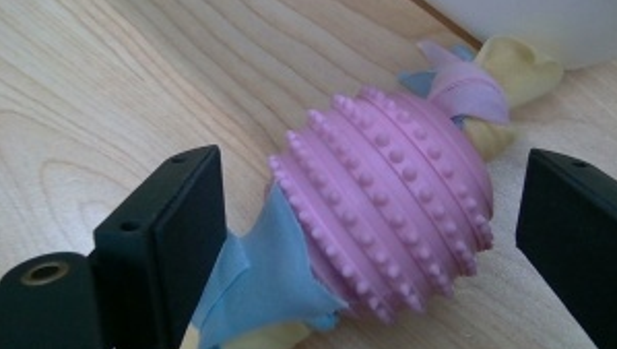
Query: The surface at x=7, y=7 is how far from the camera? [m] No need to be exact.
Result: 0.18 metres
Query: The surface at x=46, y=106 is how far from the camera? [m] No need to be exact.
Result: 0.16 metres
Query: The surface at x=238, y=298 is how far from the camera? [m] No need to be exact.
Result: 0.09 metres
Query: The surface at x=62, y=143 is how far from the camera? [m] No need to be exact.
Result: 0.16 metres
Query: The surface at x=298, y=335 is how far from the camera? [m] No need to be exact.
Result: 0.11 metres
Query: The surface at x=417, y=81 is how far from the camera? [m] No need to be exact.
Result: 0.15 metres
